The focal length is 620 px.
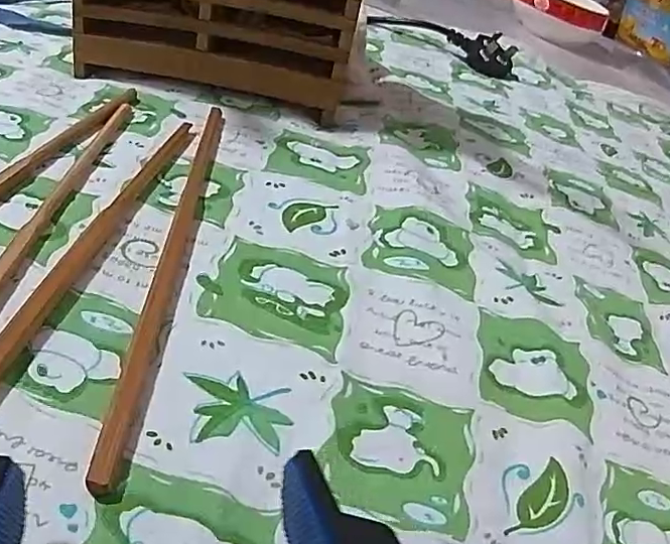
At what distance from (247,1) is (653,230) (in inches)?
9.59

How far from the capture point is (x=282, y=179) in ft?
0.831

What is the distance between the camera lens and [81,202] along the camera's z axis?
21.1 cm

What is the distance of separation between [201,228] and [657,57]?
2.210 ft

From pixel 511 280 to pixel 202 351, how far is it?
0.127 meters

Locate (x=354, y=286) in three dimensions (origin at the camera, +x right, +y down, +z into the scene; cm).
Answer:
(0.7, 0.5, 21.0)

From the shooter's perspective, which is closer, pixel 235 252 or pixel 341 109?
pixel 235 252

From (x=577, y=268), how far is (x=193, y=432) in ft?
0.610

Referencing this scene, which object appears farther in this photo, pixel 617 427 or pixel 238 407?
pixel 617 427

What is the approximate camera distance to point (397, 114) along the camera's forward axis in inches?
13.06

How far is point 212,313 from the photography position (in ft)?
0.604

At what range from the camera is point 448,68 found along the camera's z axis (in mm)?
427

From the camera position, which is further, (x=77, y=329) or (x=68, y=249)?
(x=68, y=249)

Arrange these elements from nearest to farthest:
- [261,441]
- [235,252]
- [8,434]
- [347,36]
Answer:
[8,434], [261,441], [235,252], [347,36]

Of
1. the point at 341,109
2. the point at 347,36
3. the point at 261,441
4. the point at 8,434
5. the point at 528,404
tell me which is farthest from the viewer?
the point at 341,109

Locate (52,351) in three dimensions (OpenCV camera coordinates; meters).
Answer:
(-0.077, 0.022, 0.156)

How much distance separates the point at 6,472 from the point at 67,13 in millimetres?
361

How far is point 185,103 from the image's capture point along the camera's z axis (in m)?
0.289

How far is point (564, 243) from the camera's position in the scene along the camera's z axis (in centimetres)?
27.3

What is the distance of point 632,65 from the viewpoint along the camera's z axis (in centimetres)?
67.6

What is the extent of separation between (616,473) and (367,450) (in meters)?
0.086

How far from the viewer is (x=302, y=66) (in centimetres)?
29.6

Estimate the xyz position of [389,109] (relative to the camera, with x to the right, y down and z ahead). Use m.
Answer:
(0.033, -0.088, 0.334)
